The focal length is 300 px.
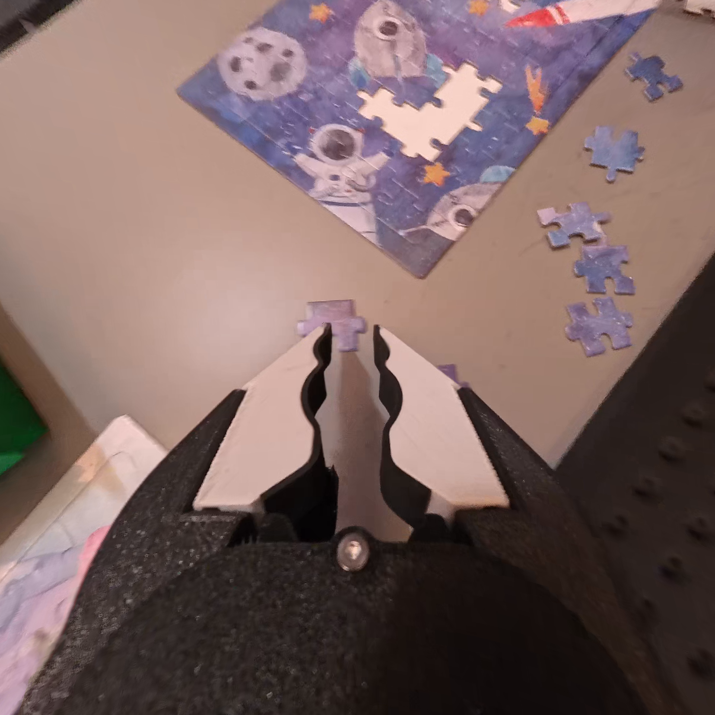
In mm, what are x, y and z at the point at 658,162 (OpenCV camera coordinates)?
(196, -127, 195)

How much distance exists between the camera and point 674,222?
0.187 meters

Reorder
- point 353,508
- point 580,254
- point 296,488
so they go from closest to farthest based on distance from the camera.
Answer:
1. point 296,488
2. point 353,508
3. point 580,254

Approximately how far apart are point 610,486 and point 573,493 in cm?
1.6

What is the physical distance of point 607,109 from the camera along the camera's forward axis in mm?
204

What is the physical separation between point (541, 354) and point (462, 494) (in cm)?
13.9

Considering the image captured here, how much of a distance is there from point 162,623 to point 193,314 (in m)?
0.165

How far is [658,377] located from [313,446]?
18.6 centimetres

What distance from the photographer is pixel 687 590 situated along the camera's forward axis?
0.127 meters

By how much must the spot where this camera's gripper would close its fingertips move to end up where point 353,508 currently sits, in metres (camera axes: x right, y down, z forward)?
(-0.002, 0.094, 0.005)

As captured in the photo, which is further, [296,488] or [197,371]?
[197,371]

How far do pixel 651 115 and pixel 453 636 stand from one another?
317 mm

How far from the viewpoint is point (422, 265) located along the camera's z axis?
7.17 inches

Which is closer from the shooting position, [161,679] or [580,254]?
[161,679]

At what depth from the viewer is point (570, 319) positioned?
17.6 cm

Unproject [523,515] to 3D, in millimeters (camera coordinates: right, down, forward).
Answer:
(34, 32, 61)

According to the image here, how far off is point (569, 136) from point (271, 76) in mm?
208

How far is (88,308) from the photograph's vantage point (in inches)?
7.06

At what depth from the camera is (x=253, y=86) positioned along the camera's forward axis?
0.209 metres

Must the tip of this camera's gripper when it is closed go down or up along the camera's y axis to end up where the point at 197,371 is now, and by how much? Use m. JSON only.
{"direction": "down", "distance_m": 0.022}

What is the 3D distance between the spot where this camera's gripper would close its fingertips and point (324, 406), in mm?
48

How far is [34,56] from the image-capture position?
8.47 inches

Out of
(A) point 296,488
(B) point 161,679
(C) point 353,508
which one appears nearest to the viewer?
(B) point 161,679

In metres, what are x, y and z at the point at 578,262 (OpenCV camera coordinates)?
(0.134, -0.058, 0.182)

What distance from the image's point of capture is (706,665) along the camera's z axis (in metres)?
0.120

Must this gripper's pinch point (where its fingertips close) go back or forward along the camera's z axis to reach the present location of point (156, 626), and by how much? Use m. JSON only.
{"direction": "back", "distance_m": 0.110}

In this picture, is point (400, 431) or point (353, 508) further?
point (353, 508)
